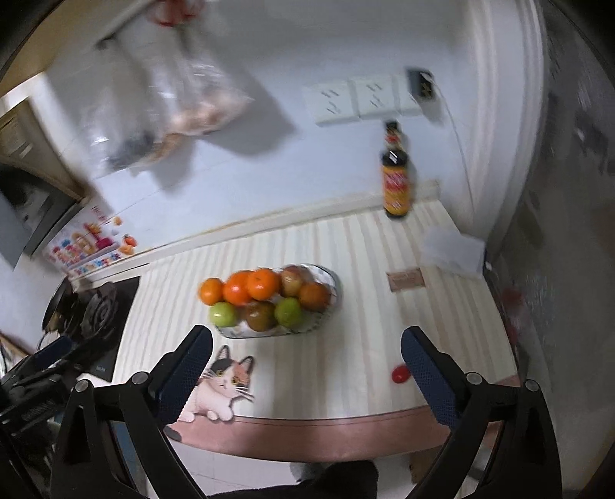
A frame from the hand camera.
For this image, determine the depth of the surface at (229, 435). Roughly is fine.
34 cm
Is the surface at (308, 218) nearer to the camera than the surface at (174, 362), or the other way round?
the surface at (174, 362)
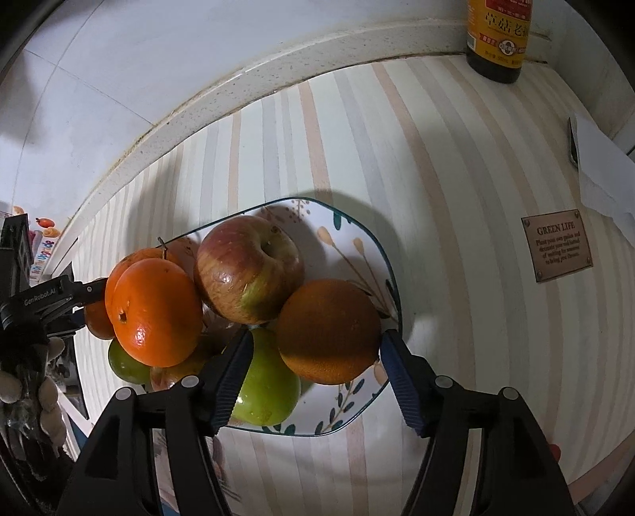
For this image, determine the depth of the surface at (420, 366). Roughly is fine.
8 cm
